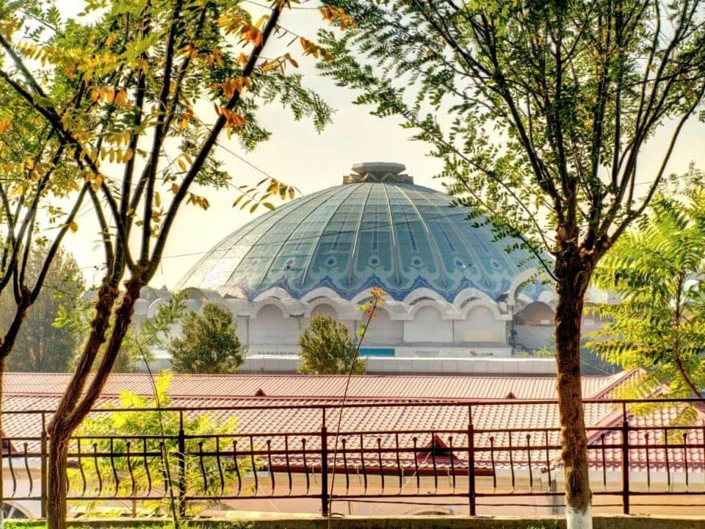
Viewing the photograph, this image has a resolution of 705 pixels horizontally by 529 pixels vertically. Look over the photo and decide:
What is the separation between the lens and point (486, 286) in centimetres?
5438

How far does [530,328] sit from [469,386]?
114 ft

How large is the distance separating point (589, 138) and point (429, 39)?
1067mm

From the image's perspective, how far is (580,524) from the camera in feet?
15.9

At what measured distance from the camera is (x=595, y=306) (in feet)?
28.0

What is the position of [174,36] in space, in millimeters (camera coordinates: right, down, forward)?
(-898, -1150, 4316)

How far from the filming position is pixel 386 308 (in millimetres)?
50627

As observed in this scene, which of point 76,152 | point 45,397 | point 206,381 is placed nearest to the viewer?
point 76,152

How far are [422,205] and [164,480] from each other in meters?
52.8

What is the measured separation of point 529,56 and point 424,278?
1918 inches

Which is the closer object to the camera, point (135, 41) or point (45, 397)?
point (135, 41)

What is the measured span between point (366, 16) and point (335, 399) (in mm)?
14579

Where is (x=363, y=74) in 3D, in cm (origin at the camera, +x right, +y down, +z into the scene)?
(6, -107, 482)

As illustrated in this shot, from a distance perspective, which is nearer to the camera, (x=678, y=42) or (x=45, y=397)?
(x=678, y=42)

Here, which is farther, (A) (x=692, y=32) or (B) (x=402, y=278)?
(B) (x=402, y=278)

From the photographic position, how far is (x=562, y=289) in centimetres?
482

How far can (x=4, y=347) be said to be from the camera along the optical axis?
5.50m

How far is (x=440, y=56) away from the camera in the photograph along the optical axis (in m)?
4.84

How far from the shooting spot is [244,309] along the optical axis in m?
52.0

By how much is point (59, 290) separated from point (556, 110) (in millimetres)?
2845

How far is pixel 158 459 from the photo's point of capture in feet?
25.7

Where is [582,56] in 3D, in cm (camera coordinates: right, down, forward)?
(146, -132, 543)

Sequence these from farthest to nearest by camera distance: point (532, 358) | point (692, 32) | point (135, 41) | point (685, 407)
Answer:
point (532, 358) → point (685, 407) → point (692, 32) → point (135, 41)
